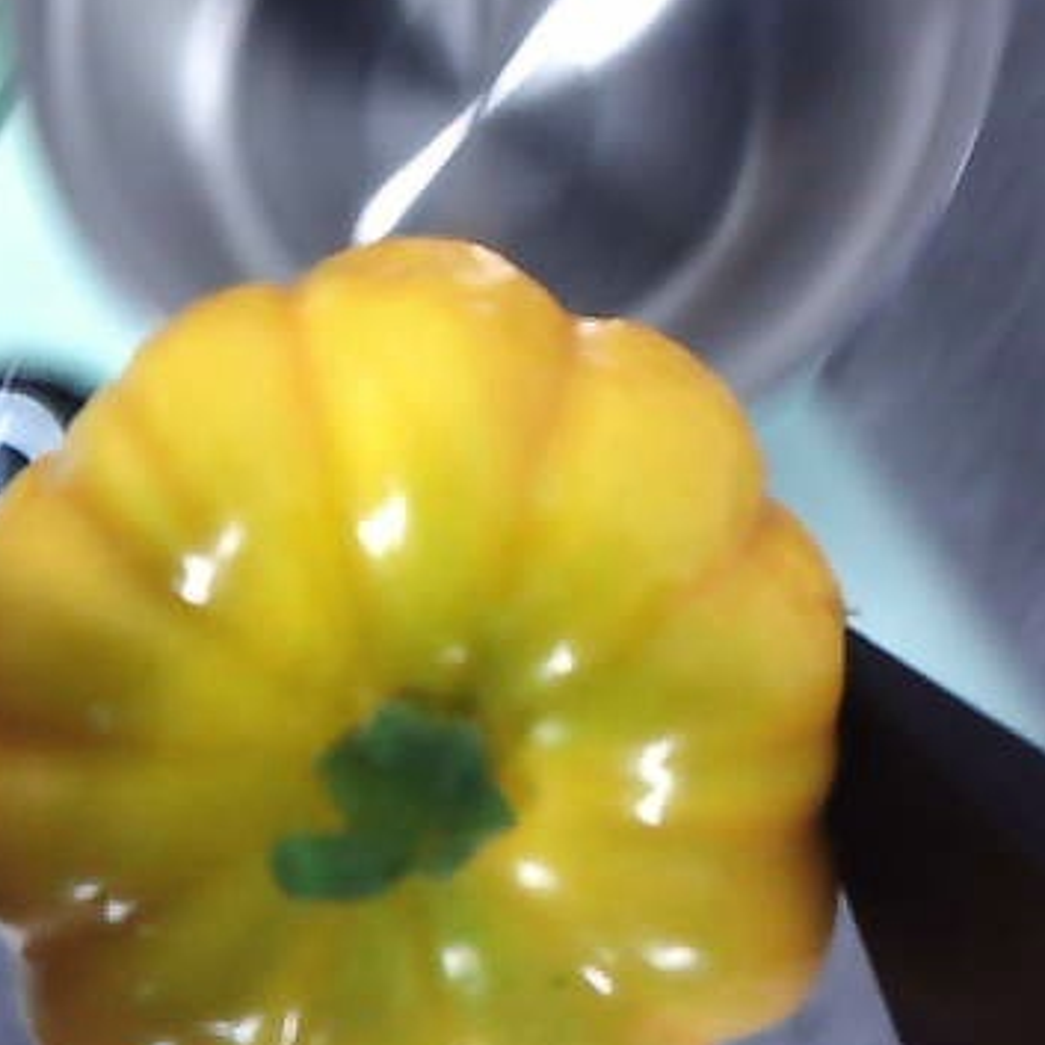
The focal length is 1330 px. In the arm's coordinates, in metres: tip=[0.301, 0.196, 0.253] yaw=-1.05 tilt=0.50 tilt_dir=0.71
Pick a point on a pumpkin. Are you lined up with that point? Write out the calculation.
Pumpkin: at (389, 670)
Going straight down, the gripper lands at: (392, 671)
Error right in the picture ≈ 0.002 m
Error up in the picture ≈ 0.003 m
Picture right, in the arm's axes = (cos(yaw), sin(yaw)) = (cos(-1.05), sin(-1.05)) = (0.498, -0.867)
Picture up, in the arm's axes = (-sin(yaw), cos(yaw)) = (0.867, 0.498)
Move = error right × picture right + error up × picture up = 0.002 × (0.498, -0.867) + 0.003 × (0.867, 0.498) = (0.004, 0.000) m
New position = tip + move = (0.301, 0.196) + (0.004, 0.000) = (0.305, 0.196) m
Distance to move = √(0.004² + 0.000²) = 0.004 m
Lined up (within 0.02 m)? 0.004 < 0.02, so yes
